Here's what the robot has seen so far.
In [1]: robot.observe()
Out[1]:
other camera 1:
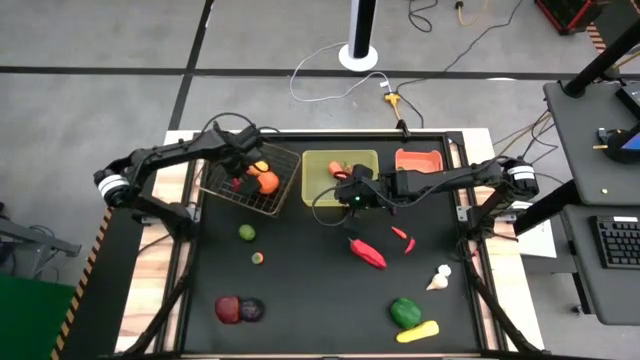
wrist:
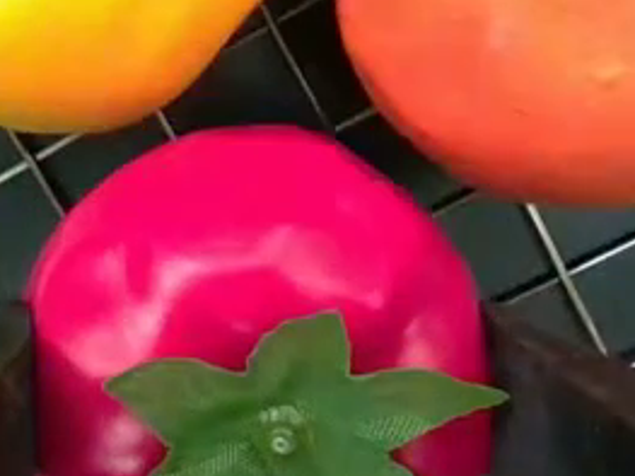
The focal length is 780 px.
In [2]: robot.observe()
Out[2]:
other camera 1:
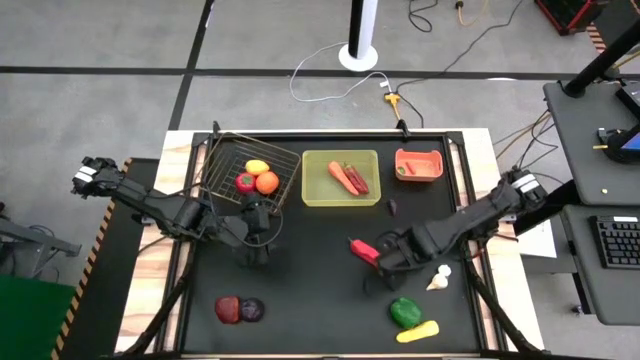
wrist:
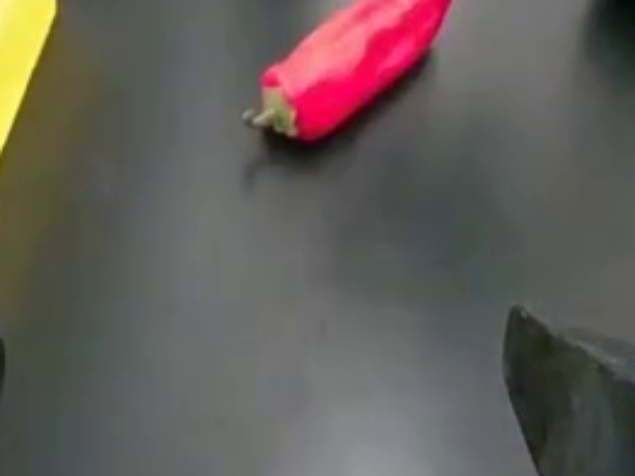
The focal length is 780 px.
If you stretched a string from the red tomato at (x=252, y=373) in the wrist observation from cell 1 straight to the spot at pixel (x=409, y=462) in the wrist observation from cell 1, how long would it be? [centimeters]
2.3 centimeters.
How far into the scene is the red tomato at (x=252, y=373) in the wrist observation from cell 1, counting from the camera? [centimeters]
8.9 centimeters.
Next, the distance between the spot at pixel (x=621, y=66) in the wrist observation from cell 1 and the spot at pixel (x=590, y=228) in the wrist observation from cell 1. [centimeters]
8.0 centimeters.
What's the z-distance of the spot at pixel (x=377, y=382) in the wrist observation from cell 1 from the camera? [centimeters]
9.1 centimeters.
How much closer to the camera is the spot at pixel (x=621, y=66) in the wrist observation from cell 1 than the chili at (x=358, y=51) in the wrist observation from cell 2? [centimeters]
27.5 centimeters.
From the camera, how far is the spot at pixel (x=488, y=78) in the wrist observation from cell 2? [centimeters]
41.1 centimeters.
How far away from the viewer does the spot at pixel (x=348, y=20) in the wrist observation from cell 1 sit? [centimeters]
11.4 centimeters.
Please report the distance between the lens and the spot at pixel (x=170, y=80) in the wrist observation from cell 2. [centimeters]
39.3 centimeters.
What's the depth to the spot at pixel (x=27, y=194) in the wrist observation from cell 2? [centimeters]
35.1 centimeters.
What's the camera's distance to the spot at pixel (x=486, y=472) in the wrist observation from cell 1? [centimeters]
10.6 centimeters.
